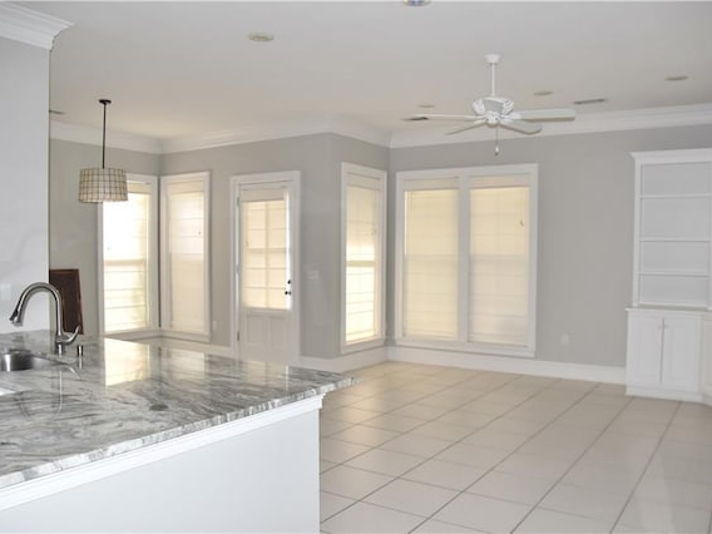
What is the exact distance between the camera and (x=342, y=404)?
227 inches

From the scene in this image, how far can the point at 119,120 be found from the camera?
23.1ft

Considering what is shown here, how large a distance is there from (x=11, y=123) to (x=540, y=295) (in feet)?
17.2

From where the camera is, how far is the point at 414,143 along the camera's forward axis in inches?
301

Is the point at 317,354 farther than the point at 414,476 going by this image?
Yes

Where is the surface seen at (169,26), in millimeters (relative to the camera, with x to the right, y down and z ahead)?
(-1160, -1497, 4030)

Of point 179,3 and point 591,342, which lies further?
point 591,342

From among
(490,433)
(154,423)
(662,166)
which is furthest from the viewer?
(662,166)

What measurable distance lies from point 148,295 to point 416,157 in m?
3.85

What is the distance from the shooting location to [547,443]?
4633 millimetres

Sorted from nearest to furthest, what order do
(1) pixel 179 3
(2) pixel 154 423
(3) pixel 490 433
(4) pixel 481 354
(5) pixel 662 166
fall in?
(2) pixel 154 423, (1) pixel 179 3, (3) pixel 490 433, (5) pixel 662 166, (4) pixel 481 354

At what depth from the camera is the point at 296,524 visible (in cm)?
233

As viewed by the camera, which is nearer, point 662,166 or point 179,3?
point 179,3

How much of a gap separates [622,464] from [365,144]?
14.9 ft

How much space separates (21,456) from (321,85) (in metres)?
4.39

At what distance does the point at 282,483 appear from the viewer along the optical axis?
7.46 ft

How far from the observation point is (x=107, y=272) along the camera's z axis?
25.8 feet

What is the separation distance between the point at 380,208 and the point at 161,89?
3.00 meters

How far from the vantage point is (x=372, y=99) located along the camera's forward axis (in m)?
5.95

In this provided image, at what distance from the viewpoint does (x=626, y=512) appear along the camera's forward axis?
3434 mm

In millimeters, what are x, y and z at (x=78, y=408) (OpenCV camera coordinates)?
(-894, 454, 2085)

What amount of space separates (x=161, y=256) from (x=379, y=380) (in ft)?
11.5

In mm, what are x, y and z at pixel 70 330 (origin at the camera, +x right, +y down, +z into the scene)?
(-3116, 692, 7076)
